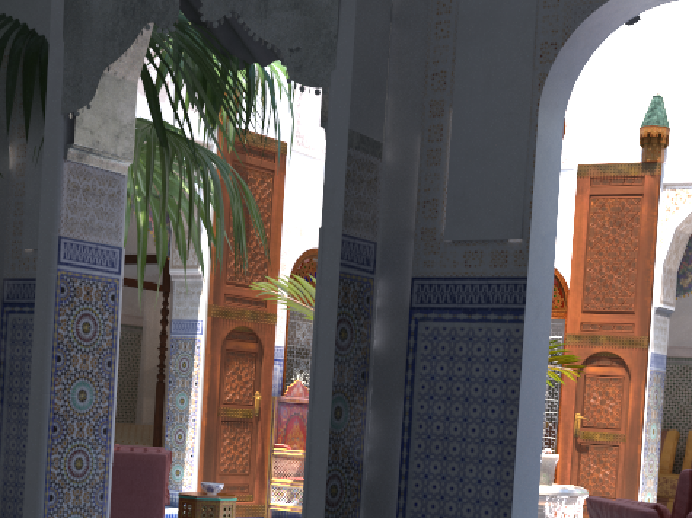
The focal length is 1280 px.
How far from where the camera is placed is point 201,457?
804 cm

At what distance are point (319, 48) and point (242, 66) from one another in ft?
5.19

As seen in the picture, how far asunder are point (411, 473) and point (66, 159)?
1.58 metres

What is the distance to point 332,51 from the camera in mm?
3720

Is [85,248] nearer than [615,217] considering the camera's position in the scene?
Yes

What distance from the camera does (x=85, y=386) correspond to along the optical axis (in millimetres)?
4384

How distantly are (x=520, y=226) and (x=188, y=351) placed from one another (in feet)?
16.0

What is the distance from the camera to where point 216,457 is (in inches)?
320

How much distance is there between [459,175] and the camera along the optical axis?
375 centimetres

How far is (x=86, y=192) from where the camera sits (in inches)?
175

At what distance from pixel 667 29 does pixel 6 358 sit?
208 inches

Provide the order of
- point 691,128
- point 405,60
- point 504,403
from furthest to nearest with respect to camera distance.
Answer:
point 691,128, point 405,60, point 504,403

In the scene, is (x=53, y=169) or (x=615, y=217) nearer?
(x=53, y=169)

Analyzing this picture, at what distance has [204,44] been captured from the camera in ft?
16.9

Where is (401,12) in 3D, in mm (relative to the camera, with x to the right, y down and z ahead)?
(172, -727, 3973)

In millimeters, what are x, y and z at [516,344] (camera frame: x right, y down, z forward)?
(477, 237, 3562)

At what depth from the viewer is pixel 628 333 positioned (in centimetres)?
824

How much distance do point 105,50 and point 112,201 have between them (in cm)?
52

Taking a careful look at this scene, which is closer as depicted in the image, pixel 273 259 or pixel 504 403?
pixel 504 403

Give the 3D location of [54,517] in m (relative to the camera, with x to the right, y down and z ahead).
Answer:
(-0.97, 0.86, 4.25)

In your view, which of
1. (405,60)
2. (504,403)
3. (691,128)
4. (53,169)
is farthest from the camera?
(691,128)

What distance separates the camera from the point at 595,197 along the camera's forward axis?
8511 mm
